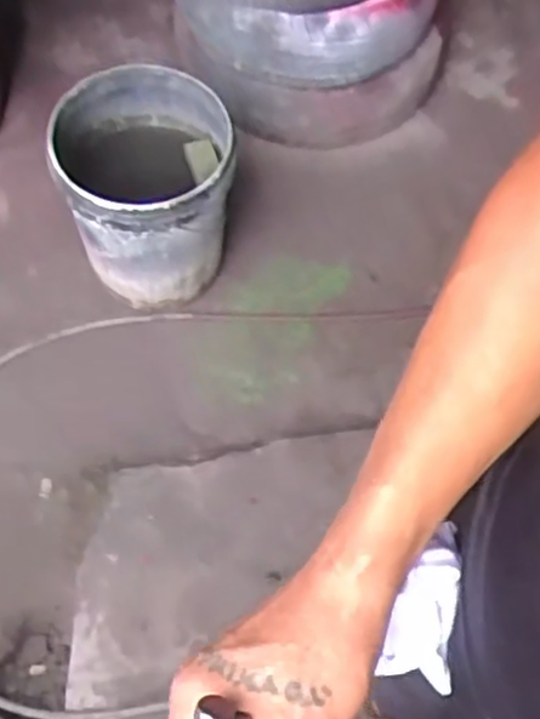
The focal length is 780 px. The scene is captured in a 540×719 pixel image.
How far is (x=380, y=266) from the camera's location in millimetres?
1584

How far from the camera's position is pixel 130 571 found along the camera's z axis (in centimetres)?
128.2

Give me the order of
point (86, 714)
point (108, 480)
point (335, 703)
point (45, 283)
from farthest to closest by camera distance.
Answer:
point (45, 283)
point (108, 480)
point (86, 714)
point (335, 703)

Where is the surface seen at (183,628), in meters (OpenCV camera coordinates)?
(-0.139, 0.435, 1.254)

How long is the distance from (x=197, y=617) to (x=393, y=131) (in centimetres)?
111.1

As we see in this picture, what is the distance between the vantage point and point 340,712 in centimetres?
32.4

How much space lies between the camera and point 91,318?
1.61m

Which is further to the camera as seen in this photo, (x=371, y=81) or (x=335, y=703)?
(x=371, y=81)

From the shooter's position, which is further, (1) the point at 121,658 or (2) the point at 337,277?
(2) the point at 337,277

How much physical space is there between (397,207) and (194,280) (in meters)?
0.43

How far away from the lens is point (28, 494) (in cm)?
139.7

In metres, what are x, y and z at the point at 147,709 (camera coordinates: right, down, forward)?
(-0.187, 0.535, 1.182)

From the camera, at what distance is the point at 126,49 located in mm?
1932

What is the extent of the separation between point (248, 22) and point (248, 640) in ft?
4.33

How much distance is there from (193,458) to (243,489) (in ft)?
0.52

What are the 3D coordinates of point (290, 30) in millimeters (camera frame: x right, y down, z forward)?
(37, -588, 1427)

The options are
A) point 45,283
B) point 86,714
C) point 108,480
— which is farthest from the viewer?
point 45,283

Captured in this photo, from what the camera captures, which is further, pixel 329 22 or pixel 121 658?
pixel 329 22

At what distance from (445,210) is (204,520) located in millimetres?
796

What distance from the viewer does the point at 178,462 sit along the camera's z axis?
4.776 feet

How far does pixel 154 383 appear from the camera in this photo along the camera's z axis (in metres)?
1.48

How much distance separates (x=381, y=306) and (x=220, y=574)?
0.62 meters

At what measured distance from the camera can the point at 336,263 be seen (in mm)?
1590
